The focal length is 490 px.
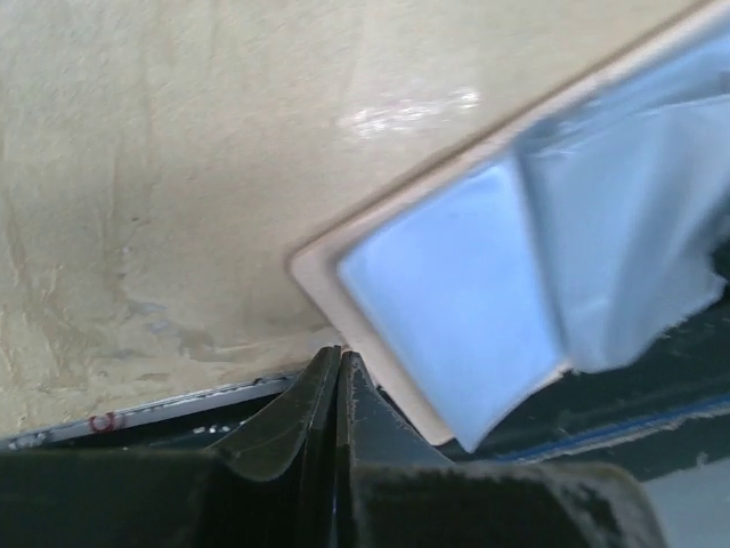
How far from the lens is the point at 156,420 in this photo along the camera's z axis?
0.548 ft

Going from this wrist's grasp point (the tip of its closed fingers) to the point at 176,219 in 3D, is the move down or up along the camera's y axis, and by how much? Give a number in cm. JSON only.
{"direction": "up", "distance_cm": 4.0}

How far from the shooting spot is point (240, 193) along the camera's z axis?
0.131m

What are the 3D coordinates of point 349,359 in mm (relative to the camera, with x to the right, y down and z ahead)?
(-4, 23, 131)

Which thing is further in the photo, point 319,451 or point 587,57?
point 587,57

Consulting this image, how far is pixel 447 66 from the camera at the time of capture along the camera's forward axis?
0.125 m

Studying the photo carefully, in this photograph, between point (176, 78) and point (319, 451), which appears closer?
point (319, 451)

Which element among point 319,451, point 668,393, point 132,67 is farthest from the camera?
point 668,393

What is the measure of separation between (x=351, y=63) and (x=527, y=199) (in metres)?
0.068

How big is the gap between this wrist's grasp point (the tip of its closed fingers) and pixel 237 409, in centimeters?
5.0

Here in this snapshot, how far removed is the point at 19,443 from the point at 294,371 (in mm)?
93

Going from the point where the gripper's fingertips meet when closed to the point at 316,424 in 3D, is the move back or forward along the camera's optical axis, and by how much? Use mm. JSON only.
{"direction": "back", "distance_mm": 61}

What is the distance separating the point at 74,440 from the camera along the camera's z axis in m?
0.164

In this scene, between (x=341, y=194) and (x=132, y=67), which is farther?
(x=341, y=194)

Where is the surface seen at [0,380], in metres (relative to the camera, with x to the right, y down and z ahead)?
(-0.109, 0.032, 0.145)

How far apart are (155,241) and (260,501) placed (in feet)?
0.350

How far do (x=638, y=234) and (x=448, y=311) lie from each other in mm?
68

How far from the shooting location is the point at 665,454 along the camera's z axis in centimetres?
24.3

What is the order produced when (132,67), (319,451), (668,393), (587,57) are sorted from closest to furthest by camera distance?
(319,451), (132,67), (587,57), (668,393)

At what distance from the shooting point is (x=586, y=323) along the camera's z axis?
0.177 metres

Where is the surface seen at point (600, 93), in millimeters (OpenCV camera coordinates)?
(67, -51, 137)

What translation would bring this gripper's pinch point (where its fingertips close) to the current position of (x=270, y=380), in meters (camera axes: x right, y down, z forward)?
(-0.025, 0.011, 0.021)

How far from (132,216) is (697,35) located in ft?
0.529

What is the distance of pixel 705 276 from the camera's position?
0.573 feet

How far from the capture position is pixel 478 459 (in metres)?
0.212

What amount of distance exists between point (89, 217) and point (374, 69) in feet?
0.268

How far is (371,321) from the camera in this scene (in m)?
0.163
